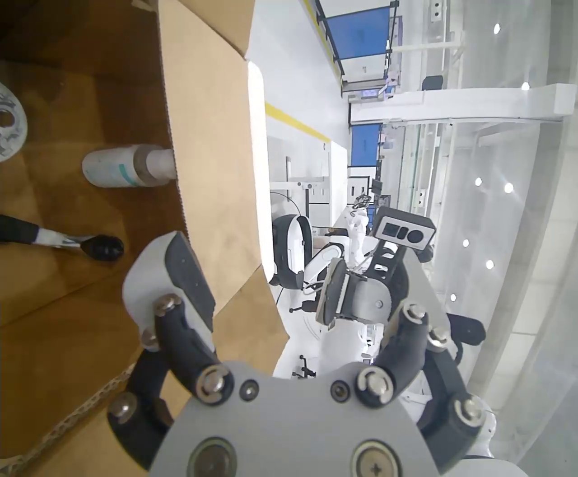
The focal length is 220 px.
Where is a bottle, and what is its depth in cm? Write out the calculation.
Position in the image: (113, 170)
Opposite edges: (128, 145), (129, 187)
Size in the image = sqrt((129 - 128)^2 + (187 - 145)^2) = 42 px
Actual size ≈ 3.8 cm
Distance from the camera = focal length * actual size / size in the image = 220 * 3.8 / 42 = 19.9 cm
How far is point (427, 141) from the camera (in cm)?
563.6
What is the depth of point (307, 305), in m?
2.78
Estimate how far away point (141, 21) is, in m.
0.14
